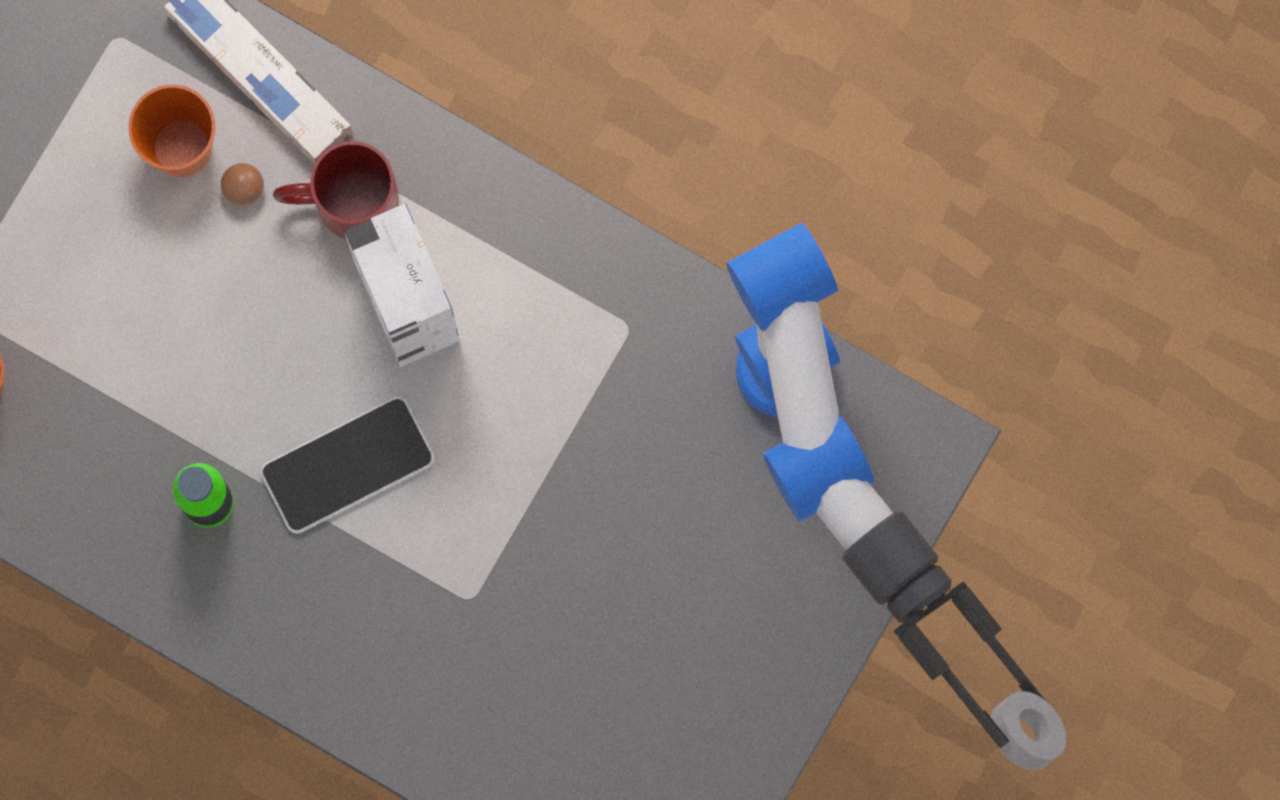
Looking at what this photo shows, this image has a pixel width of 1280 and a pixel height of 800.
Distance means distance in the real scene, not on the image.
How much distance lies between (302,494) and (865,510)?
1.980 feet

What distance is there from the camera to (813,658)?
4256 millimetres

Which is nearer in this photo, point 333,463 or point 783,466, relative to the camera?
point 783,466

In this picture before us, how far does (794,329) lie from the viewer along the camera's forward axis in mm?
3913

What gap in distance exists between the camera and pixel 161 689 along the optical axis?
4.892 metres

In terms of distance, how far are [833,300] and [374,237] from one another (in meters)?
0.930

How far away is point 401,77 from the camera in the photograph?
4.989 m

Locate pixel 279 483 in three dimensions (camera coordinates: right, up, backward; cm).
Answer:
(-32.7, -7.6, -427.1)

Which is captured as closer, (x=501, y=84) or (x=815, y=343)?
(x=815, y=343)

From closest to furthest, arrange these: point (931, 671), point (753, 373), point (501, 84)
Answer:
1. point (931, 671)
2. point (753, 373)
3. point (501, 84)

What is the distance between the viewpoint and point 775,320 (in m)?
3.915

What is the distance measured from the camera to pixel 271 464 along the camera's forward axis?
14.022ft

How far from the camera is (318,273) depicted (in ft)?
14.136

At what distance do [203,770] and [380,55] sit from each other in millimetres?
778

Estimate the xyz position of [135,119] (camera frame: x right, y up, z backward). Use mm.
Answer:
(-455, 253, -4245)

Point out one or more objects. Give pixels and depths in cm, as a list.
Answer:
- ball (242,184): 428.1 cm

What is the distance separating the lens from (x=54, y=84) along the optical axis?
4336 millimetres

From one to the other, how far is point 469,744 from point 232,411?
14.70 inches
